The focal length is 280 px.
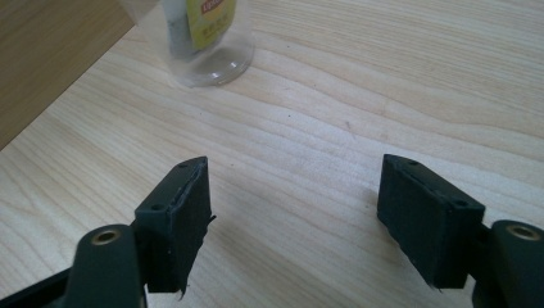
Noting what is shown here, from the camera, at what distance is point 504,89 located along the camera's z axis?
0.408 ft

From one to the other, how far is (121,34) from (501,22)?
21.4 centimetres

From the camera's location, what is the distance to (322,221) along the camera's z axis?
107mm

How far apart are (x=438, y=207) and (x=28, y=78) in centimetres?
18.4

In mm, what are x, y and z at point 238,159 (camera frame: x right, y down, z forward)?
(-15, 3, 124)

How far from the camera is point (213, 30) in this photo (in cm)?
12.8

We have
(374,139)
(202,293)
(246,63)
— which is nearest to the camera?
(202,293)

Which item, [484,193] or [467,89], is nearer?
[484,193]

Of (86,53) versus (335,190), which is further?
(86,53)

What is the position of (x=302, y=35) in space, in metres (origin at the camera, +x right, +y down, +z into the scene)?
(0.017, -0.066, 0.156)

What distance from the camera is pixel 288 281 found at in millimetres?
99

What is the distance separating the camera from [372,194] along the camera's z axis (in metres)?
0.110

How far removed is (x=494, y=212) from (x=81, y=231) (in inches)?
6.40

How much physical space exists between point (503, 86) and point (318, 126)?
0.280 ft

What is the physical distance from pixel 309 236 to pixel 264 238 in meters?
0.017

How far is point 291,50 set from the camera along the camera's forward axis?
5.95 inches

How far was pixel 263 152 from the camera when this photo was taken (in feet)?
0.408

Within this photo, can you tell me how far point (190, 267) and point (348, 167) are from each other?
0.073 metres

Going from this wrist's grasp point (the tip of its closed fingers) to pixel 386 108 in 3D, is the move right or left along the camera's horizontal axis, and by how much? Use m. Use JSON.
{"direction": "right", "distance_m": 0.044}

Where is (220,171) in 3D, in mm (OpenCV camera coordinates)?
(-23, 8, 122)

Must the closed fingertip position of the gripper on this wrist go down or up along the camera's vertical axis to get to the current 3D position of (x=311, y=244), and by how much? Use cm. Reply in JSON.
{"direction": "down", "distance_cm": 2.7}

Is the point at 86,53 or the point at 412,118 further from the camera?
the point at 86,53

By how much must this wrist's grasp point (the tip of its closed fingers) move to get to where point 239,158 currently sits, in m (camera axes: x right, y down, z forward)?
(-0.023, -0.004, 0.012)

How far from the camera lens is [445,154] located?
11.4 centimetres

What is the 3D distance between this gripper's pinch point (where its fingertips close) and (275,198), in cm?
1.4

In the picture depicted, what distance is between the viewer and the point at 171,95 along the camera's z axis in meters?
0.146

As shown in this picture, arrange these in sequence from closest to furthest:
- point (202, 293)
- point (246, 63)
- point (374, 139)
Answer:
point (202, 293), point (374, 139), point (246, 63)
